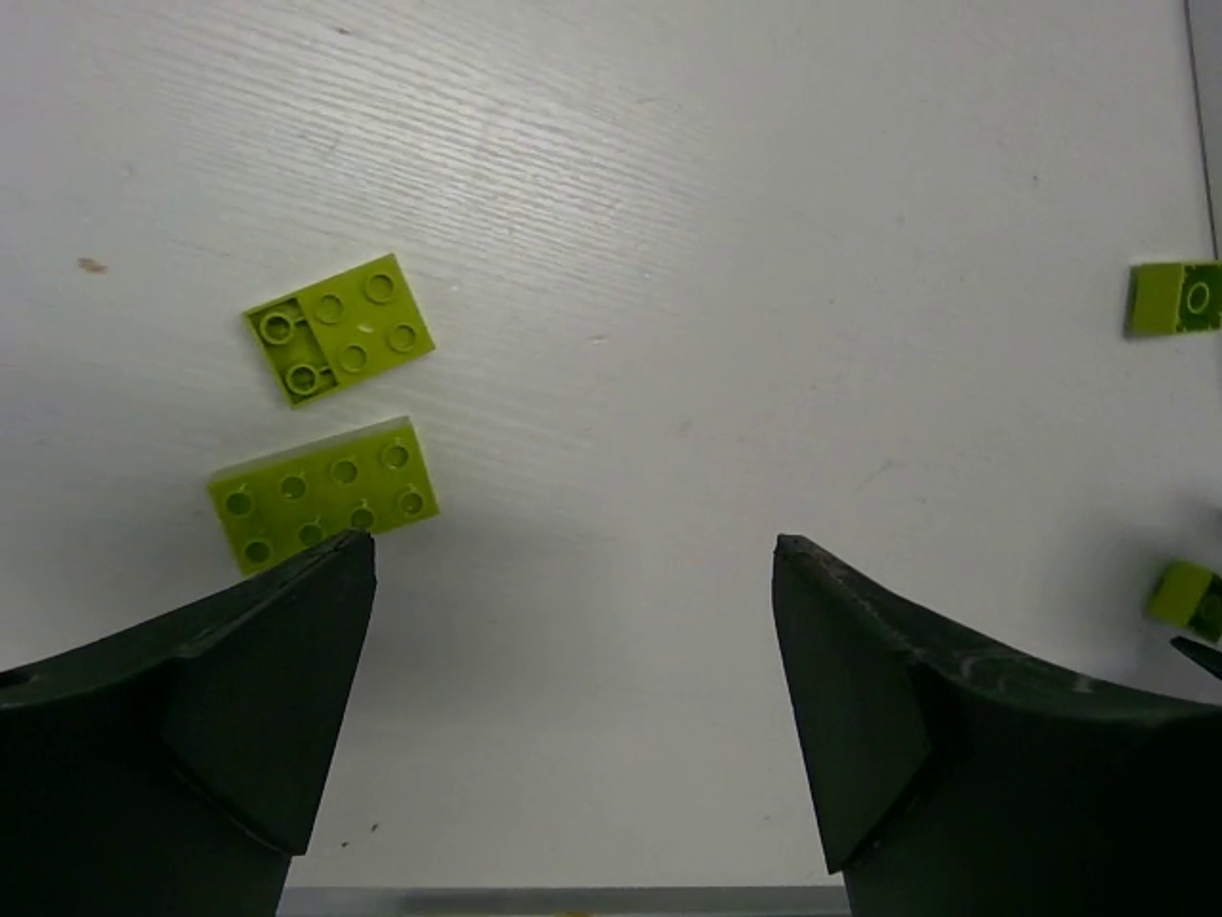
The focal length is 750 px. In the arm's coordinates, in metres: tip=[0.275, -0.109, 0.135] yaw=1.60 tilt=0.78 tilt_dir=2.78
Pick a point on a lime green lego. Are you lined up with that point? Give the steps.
Lime green lego: at (346, 329)
Spot straight below the gripper: (458, 454)
Error right in the picture ≈ -0.036 m
Error up in the picture ≈ 0.043 m
Picture right, in the arm's axes = (cos(yaw), sin(yaw)) = (cos(1.60), sin(1.60)) = (-0.029, 1.000)
Picture up, in the arm's axes = (-sin(yaw), cos(yaw)) = (-1.000, -0.029)
Move = error right · picture right + error up · picture up = -0.036 · (-0.029, 1.000) + 0.043 · (-1.000, -0.029) = (-0.042, -0.037) m
Target = tip + move = (0.275, -0.109) + (-0.042, -0.037) = (0.233, -0.146) m
Length of the move = √((-0.042)² + (-0.037)²) = 0.056 m
Lined up (within 0.02 m)? 0.056 ≥ 0.02, so no
